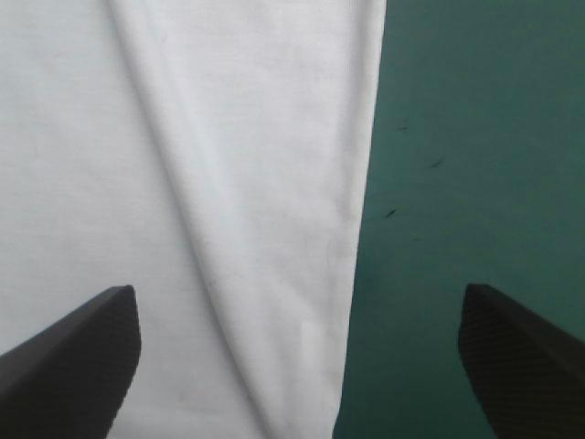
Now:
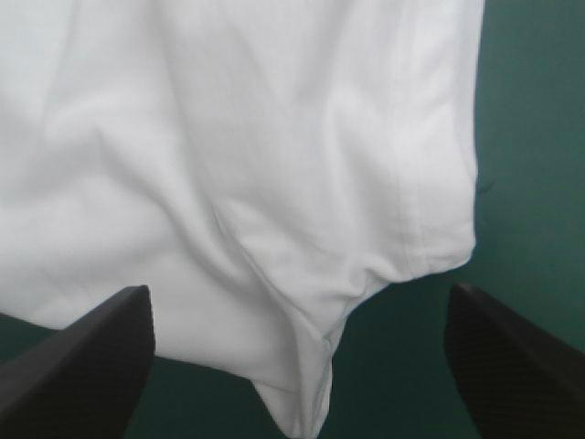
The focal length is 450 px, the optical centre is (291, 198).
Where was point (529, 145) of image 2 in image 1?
[469, 134]
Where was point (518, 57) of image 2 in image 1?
[457, 76]
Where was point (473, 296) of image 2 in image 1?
on the gripper
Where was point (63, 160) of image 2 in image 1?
[119, 148]
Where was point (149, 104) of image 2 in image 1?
[196, 104]
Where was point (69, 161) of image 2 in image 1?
[124, 149]
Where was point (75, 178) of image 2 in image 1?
[129, 163]
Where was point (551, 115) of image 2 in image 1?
[481, 114]
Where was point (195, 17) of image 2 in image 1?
[236, 42]
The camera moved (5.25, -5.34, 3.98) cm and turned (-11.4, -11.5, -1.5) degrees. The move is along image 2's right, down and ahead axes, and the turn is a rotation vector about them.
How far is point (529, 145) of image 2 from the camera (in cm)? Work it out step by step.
In image 1: (469, 134)
Lens distortion: small
With the camera's turn undone = (469, 134) rotated by (11.4, 11.5, 1.5) degrees = (601, 32)
Shift in y = 32 - 145 = -113 px
Pixels from centre = 32 - 198 = -166 px
Depth = (focal length · move down - pixels from centre · move ahead) / shift = (450 · (-5.34) - (-166) · 3.98) / (-113) = (-2403 - (-660.68)) / (-113) = -1742.32 / (-113) = 15.4 cm
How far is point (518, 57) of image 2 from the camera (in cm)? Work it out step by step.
In image 1: (457, 76)
Lens distortion: small
With the camera's turn undone = (457, 76) rotated by (11.4, 11.5, 1.5) degrees = (595, -41)
Shift in y = -41 - 57 = -98 px
Pixels from centre = -41 - 198 = -239 px
Depth = (focal length · move down - pixels from centre · move ahead) / shift = (450 · (-5.34) - (-239) · 3.98) / (-98) = (-2403 - (-951.22)) / (-98) = -1451.78 / (-98) = 14.8 cm
